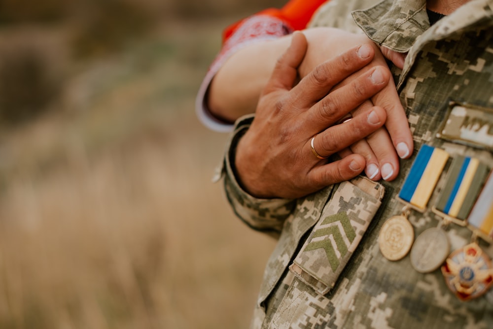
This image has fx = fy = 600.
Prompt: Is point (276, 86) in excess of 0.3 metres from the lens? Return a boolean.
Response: True

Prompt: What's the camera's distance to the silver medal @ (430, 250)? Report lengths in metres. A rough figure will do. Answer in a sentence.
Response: Looking through the camera, the silver medal @ (430, 250) is about 0.42 metres away.

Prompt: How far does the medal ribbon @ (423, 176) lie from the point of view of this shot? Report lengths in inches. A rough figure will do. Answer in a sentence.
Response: The range from the camera to the medal ribbon @ (423, 176) is 17 inches.

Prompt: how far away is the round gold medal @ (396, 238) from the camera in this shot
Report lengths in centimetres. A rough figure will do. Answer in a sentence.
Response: The distance from the camera to the round gold medal @ (396, 238) is 44 centimetres.

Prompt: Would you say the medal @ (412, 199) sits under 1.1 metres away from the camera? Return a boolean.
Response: True

